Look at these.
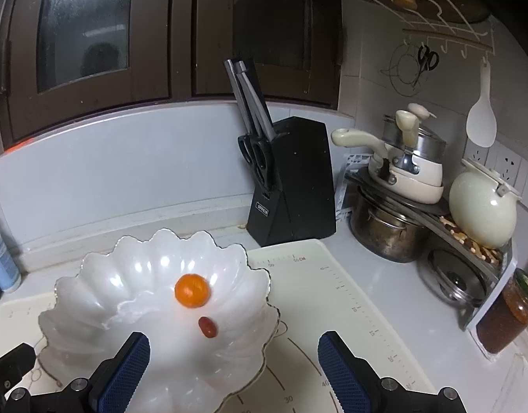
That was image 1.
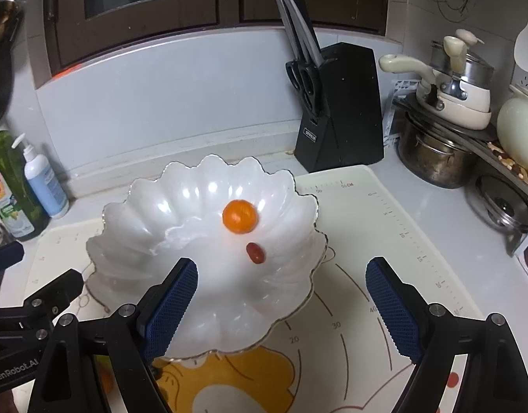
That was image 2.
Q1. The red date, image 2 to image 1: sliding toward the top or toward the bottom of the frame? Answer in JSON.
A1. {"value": "toward the bottom"}

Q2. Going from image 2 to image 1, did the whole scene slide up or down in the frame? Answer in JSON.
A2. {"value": "down"}

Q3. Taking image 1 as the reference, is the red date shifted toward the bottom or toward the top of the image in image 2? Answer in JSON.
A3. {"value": "toward the top"}

